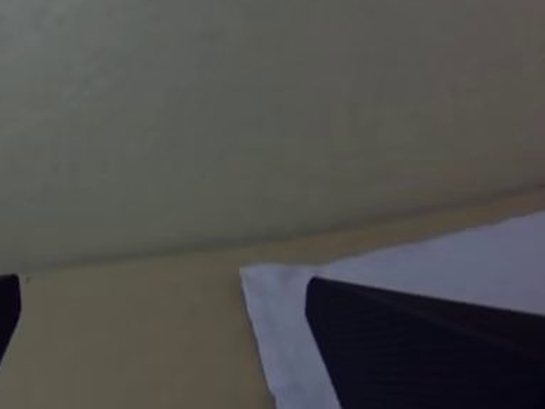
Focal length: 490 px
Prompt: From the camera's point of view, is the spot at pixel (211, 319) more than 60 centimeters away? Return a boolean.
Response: False

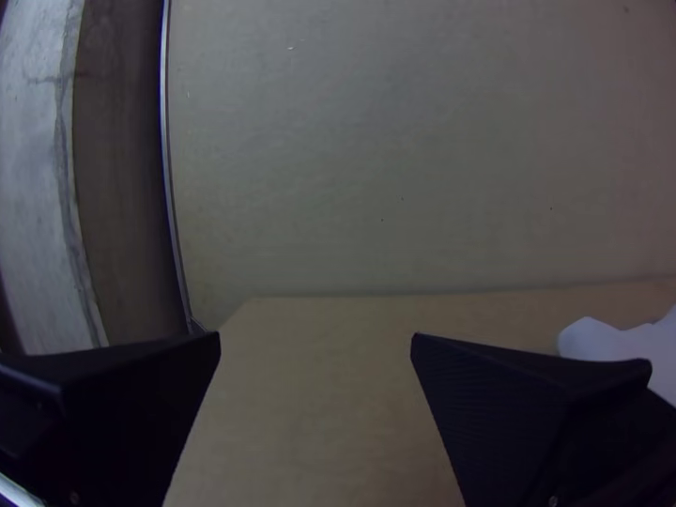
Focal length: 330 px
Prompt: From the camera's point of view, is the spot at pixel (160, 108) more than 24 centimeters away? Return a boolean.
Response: True

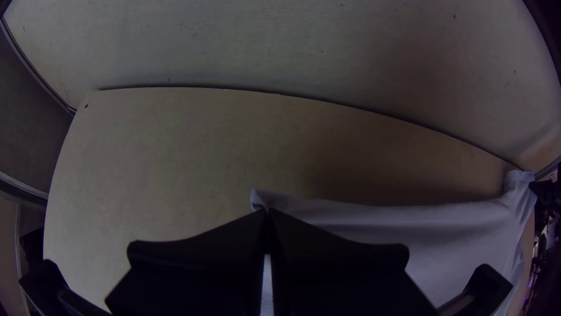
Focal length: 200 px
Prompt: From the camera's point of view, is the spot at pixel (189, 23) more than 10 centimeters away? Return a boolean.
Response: True

